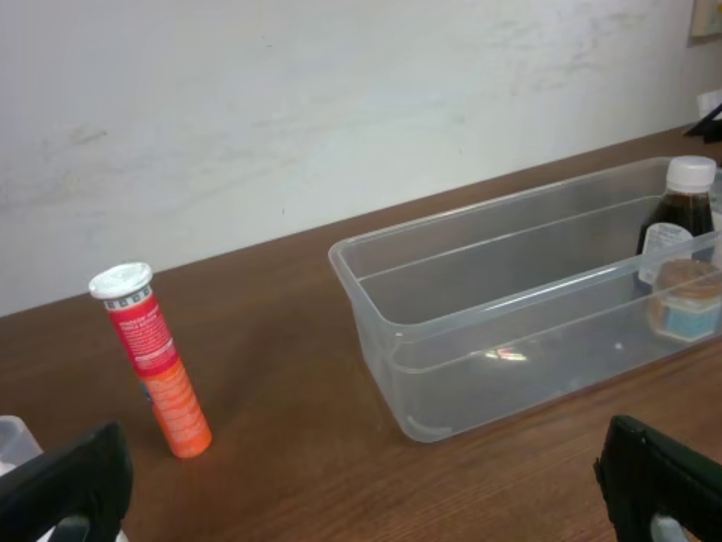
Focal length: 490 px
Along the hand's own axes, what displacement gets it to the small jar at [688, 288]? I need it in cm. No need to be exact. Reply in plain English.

Measured from the fingertips in the gripper's own frame, the small jar at [688, 288] lies 22 centimetres right, 8 centimetres down and 22 centimetres forward.

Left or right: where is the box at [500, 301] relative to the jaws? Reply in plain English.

The side of the gripper that the box at [500, 301] is on is the right.

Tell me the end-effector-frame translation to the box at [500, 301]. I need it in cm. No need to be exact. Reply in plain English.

In gripper coordinates, the offset from the fingertips to the box at [500, 301] is 7 centimetres right, 6 centimetres down and 17 centimetres forward.

